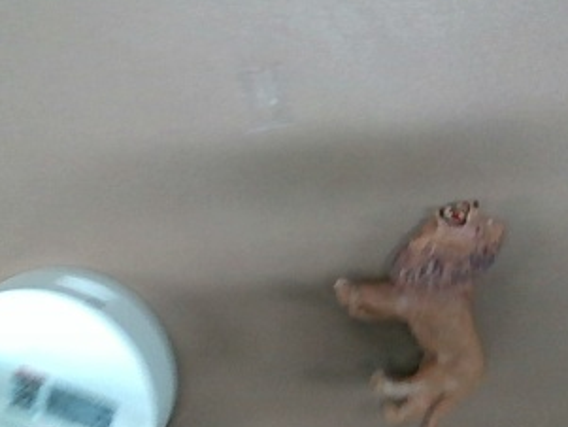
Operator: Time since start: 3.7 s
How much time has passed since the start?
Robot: 3.7 s
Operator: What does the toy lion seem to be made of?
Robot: Painted plastic or rubber
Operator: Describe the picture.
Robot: A blurry view shows a toy lion lying on a plain brownish-grey surface, with a round white object bearing a dark label at the lower left.
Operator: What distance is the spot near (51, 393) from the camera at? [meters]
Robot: Approximately 0.362 m.
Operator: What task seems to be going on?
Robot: The camera seems to be viewing a toy lion on a surface, perhaps to pick it up, but no action is clearly visible.
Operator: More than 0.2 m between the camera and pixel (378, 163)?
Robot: Yes.
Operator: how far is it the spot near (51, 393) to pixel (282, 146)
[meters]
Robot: Approximately 0.163 m.
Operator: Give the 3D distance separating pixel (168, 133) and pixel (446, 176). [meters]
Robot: Approximately 0.136 m.
